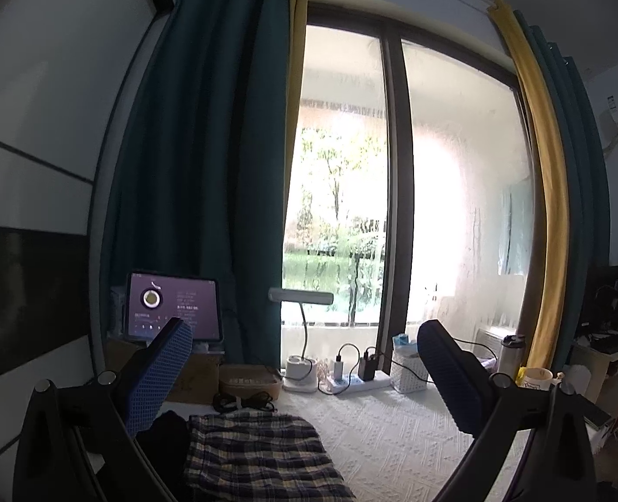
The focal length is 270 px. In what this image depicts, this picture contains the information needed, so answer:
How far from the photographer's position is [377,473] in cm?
34.2

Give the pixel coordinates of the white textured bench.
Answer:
(395,441)

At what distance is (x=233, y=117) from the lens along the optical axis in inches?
24.48

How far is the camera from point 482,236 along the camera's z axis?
2.840 feet

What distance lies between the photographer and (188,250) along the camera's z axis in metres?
0.674

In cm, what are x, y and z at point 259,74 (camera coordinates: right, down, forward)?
(-12.5, -45.2, 57.5)

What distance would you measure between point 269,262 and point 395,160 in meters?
0.518

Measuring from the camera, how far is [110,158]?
19.62 inches

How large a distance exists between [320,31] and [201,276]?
3.258 ft

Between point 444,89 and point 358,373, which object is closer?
point 358,373

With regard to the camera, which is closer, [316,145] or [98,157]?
[98,157]

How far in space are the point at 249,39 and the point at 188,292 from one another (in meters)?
0.719

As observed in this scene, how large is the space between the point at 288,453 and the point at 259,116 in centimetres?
71.9

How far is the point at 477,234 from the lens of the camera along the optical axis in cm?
86.3

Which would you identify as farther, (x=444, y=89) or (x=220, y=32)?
(x=444, y=89)

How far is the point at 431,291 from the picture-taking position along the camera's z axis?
2.750 ft

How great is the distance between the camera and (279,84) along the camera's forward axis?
1.904 ft

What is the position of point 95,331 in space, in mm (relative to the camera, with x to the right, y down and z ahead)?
(-531, 203, 492)
